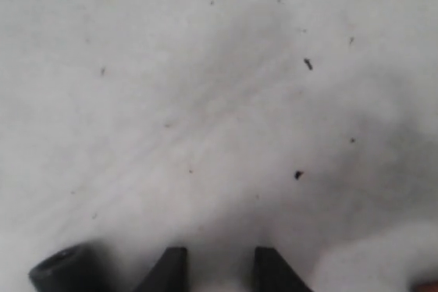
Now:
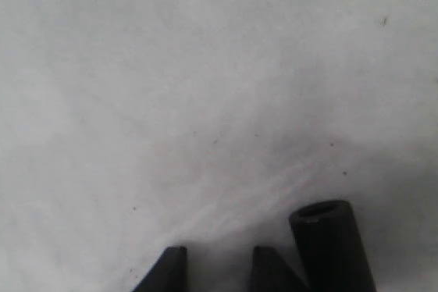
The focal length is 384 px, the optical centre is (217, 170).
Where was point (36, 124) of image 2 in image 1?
out of view
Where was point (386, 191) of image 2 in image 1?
[151, 240]
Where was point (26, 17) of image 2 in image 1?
out of view
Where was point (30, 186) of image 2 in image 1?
out of view
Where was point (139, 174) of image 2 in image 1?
out of view
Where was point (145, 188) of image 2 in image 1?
out of view
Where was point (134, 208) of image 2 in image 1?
out of view
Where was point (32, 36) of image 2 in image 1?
out of view
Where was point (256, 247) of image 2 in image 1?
on the gripper
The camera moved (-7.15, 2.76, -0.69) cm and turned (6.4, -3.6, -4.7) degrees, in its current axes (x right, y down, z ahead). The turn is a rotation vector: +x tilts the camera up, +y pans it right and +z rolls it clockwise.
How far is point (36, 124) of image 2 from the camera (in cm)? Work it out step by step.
Same point in image 1: out of view, so can't triangulate
Estimated depth: about 13.1 cm
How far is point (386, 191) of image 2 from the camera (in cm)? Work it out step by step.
Same point in image 1: (151, 240)
Lens distortion: small
With the camera's turn undone = (151, 240) rotated by (-6.4, 3.6, 4.7) degrees = (167, 280)
Disparity in x = 167 - 386 = -219 px
Pixels from centre = 167 - 217 = -50 px
Depth = (focal length * move right - pixels from centre * move ahead) / disparity = (384 * (-7.15) - (-50) * (-0.69)) / (-219) = (-2745.6 - 34.5) / (-219) = -2780.1 / (-219) = 12.7 cm
